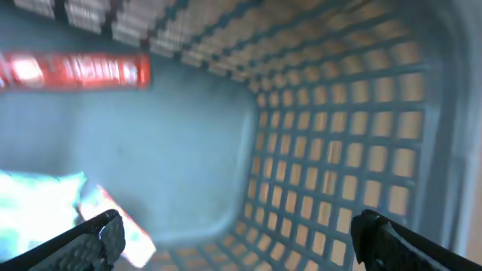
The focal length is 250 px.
If I poke the red bar on its right side, will it slide toward the centre of the photo? Answer: no
Seen from the wrist camera, if the gripper carried a box over to the red bar, which way would the gripper move, left or right? Answer: left
